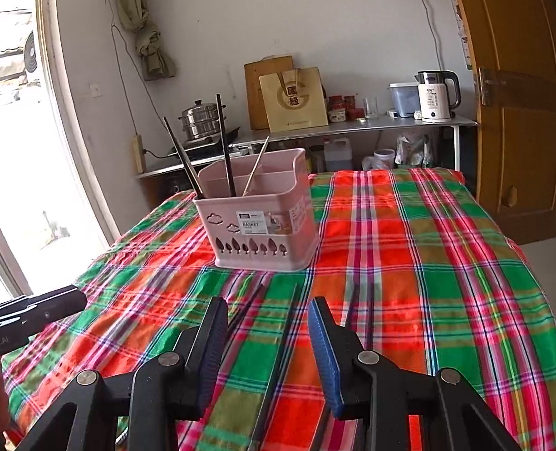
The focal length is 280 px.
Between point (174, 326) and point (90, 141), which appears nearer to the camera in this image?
point (174, 326)

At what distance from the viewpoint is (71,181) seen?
1239 millimetres

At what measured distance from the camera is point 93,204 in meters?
1.302

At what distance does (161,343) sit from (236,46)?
5.766 ft

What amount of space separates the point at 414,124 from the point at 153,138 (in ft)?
4.960

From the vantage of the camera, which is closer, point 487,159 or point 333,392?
point 333,392

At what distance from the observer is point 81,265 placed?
2.064 metres

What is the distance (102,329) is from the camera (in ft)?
1.027

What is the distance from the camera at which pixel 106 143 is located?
1.290 meters

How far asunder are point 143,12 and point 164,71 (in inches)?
19.10

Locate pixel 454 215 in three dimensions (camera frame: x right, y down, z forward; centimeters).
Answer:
(28.9, -1.8, 39.2)

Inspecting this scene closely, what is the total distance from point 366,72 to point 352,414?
1712 mm

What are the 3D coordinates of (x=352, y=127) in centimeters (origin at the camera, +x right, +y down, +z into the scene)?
(34.8, -45.8, 121.1)

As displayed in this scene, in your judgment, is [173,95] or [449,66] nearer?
[449,66]

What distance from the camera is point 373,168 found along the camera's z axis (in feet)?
4.885

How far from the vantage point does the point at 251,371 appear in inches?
9.26

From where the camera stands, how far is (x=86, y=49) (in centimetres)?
104.8

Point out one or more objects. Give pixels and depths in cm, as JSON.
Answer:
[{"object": "worktop", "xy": [472, 294], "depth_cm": 24.7}, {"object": "pink basket", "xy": [263, 221], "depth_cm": 34.6}]
